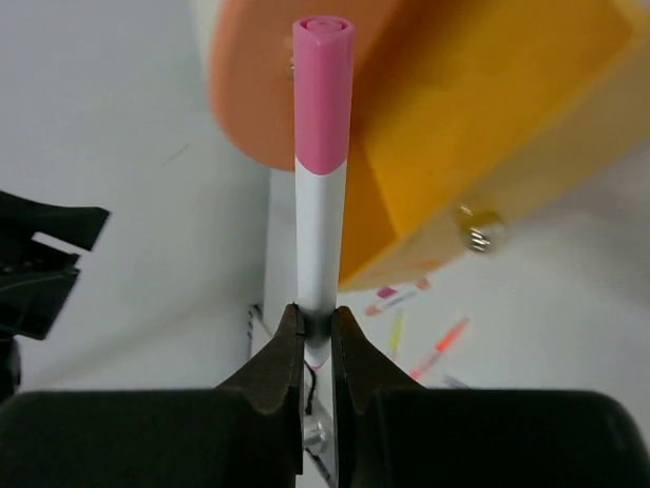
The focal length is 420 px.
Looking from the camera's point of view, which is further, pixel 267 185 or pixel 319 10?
pixel 267 185

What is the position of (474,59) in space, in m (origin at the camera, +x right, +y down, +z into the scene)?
(0.091, -0.113, 0.253)

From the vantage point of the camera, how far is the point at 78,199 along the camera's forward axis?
73.8cm

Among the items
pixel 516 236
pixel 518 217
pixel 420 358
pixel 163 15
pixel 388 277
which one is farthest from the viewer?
pixel 163 15

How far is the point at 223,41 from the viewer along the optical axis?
199mm

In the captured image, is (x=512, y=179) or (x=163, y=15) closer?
(x=512, y=179)

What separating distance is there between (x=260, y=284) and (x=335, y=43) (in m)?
0.934

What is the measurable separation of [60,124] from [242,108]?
0.600 metres

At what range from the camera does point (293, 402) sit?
0.274 feet

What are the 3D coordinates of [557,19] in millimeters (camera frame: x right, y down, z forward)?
(116, -112, 206)

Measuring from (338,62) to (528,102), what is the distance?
0.606ft

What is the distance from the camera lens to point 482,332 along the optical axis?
1.286 feet

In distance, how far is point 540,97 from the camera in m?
0.218

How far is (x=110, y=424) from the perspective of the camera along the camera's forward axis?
0.032 meters

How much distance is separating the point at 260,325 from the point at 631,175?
0.771m

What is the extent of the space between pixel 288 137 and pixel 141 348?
31.47 inches

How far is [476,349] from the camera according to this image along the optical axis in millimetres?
400

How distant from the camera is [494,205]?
0.208m

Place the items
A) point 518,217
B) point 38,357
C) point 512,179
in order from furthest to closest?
point 38,357, point 518,217, point 512,179

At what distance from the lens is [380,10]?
0.201 meters

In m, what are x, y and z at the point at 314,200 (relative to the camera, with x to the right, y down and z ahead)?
(-0.002, -0.011, 0.102)

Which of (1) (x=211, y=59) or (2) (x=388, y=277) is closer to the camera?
(1) (x=211, y=59)

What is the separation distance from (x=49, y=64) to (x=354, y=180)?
0.592m
